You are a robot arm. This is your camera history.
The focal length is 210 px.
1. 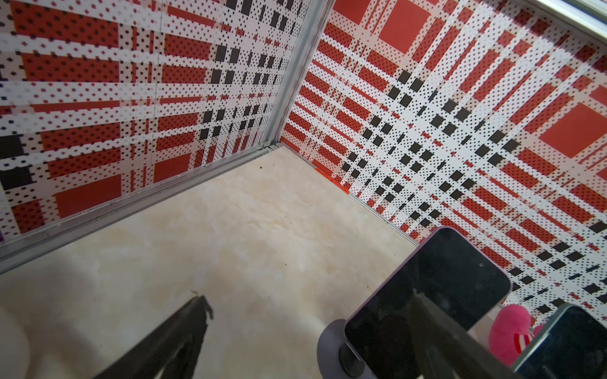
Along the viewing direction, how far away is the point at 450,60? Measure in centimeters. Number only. 41.8
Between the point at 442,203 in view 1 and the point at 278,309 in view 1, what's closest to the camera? point at 278,309 in view 1
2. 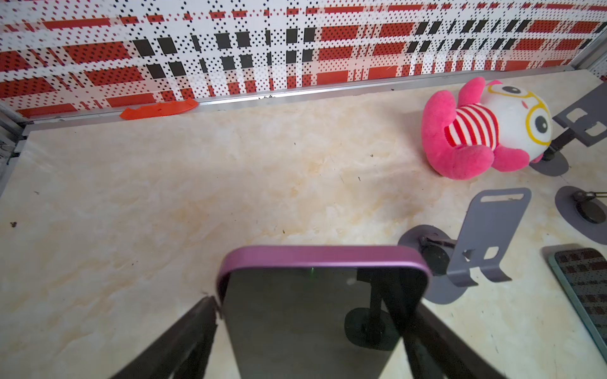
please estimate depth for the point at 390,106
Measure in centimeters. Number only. 38.9
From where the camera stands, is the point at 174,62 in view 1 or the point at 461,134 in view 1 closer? point at 174,62 in view 1
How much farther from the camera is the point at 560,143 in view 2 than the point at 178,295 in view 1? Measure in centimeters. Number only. 12.6
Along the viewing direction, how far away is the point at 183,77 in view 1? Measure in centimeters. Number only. 29.6
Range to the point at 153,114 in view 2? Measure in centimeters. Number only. 34.5
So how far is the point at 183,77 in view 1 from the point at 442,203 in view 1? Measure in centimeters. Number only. 58.7
